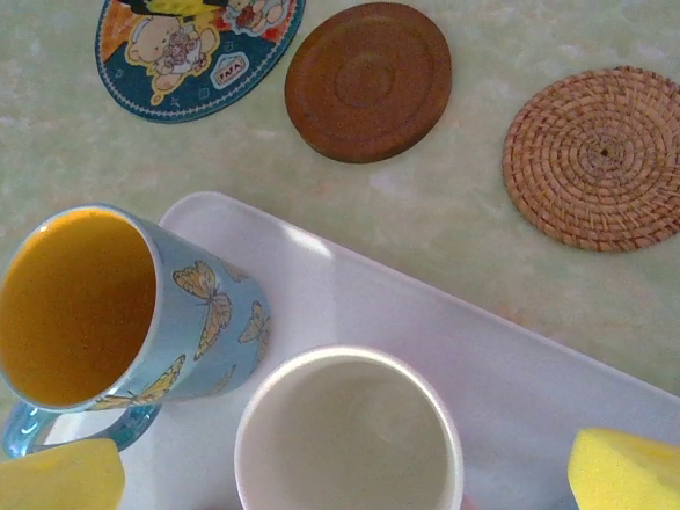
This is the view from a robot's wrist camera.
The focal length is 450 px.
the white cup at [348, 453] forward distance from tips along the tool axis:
10.6 cm.
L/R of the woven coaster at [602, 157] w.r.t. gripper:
Right.
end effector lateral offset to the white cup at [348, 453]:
Right 0.4 cm.
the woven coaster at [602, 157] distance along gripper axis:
18.4 cm.
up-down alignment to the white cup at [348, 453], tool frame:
Down 10.9 cm.
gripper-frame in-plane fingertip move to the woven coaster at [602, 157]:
Right 14.5 cm, up 3.0 cm.
